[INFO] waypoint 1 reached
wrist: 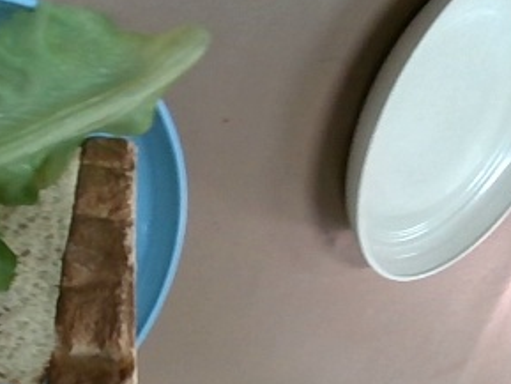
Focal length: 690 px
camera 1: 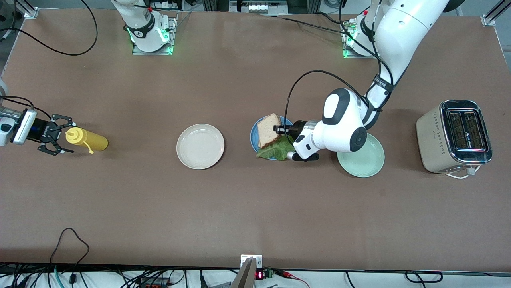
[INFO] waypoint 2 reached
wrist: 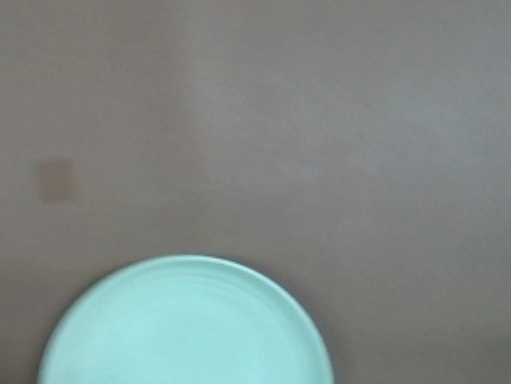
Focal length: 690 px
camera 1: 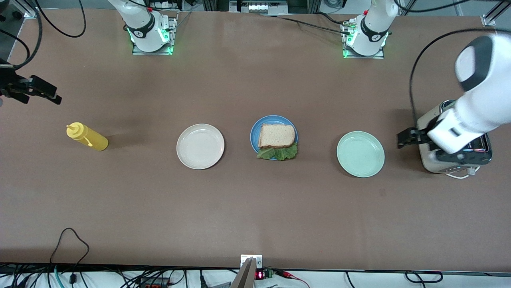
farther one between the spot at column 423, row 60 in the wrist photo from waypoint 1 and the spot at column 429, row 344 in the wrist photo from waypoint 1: the spot at column 429, row 344 in the wrist photo from waypoint 1
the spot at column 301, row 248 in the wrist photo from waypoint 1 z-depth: 39.6 centimetres
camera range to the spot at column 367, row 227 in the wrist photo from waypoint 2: 50.3 centimetres
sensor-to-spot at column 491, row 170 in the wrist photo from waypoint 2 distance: 52.0 centimetres
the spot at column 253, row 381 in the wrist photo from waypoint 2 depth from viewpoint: 47.8 centimetres
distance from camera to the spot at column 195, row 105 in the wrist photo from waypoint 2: 48.0 centimetres
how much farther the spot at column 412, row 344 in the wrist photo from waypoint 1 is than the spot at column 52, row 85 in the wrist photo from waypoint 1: 35.9 centimetres
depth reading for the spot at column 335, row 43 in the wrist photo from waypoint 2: 49.9 centimetres
